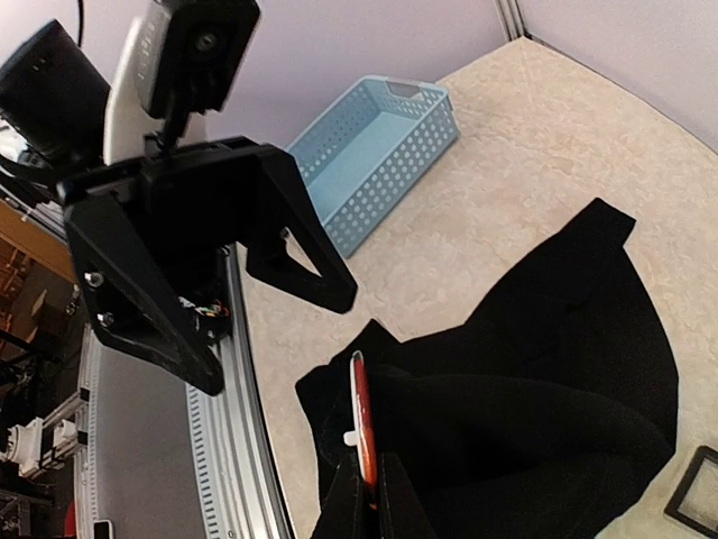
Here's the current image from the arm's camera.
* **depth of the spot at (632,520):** 0.230 m.
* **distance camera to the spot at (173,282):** 0.161 m.
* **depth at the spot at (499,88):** 0.579 m.
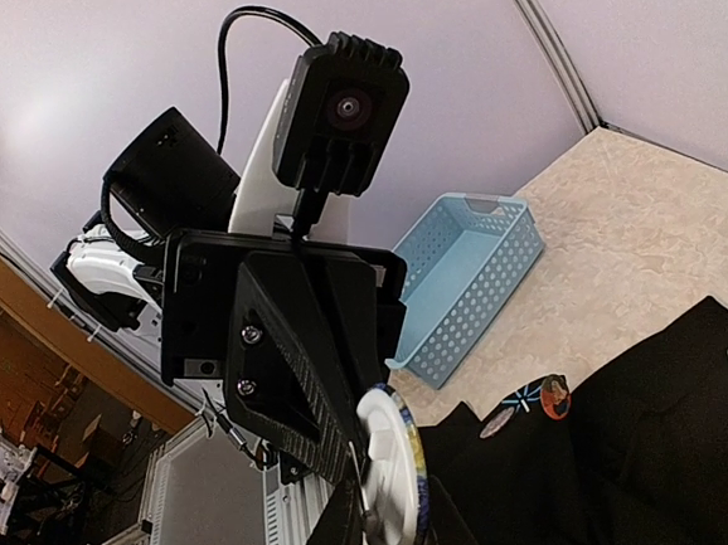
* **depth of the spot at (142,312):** 0.470 m.
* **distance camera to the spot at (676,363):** 0.343 m.
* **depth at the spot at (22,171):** 0.585 m.
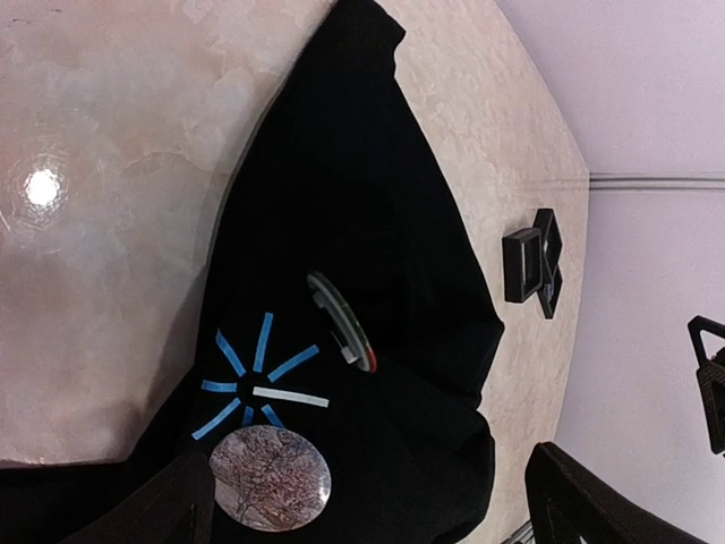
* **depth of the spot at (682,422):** 0.532 m.
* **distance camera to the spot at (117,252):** 0.141 m.
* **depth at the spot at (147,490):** 0.071 m.
